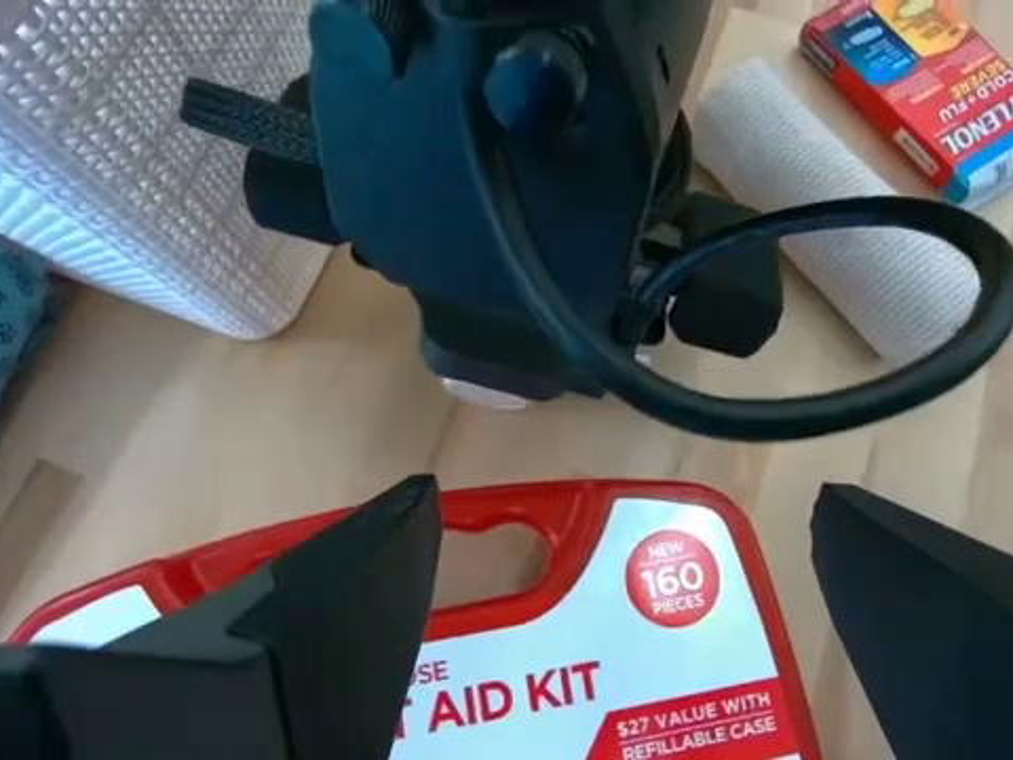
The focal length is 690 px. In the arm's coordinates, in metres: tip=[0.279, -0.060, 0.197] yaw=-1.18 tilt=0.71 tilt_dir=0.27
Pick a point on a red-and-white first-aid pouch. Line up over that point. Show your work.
Red-and-white first-aid pouch: at (627, 663)
Going straight down, the gripper lands at: (560, 577)
Offset right in the picture ≈ 0.021 m
Offset up in the picture ≈ -0.027 m
Picture right, in the arm's axes = (cos(yaw), sin(yaw)) = (cos(-1.18), sin(-1.18)) = (0.381, -0.925)
Picture up, in the arm's axes = (-sin(yaw), cos(yaw)) = (0.925, 0.381)
Move = offset right · picture right + offset up · picture up = 0.021 · (0.381, -0.925) + (-0.027) · (0.925, 0.381) = (-0.017, -0.030) m
Goal = tip + move = (0.279, -0.060) + (-0.017, -0.030) = (0.262, -0.090) m
Distance to move = √((-0.017)² + (-0.030)²) = 0.034 m
Already lined up (within 0.02 m)? 0.034 ≥ 0.02, so no
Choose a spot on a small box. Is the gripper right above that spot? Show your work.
Small box: at (900, 51)
Going straight down, the gripper lands at: (560, 577)
Offset right in the picture ≈ 0.184 m
Offset up in the picture ≈ 0.274 m
Picture right, in the arm's axes = (cos(yaw), sin(yaw)) = (cos(-1.18), sin(-1.18)) = (0.381, -0.925)
Picture up, in the arm's axes = (-sin(yaw), cos(yaw)) = (0.925, 0.381)
Move = offset right · picture right + offset up · picture up = 0.184 · (0.381, -0.925) + 0.274 · (0.925, 0.381) = (0.324, -0.066) m
Goal = tip + move = (0.279, -0.060) + (0.324, -0.066) = (0.603, -0.126) m
Distance to move = √(0.324² + (-0.066)²) = 0.331 m
Lined up (within 0.02 m)? 0.331 ≥ 0.02, so no
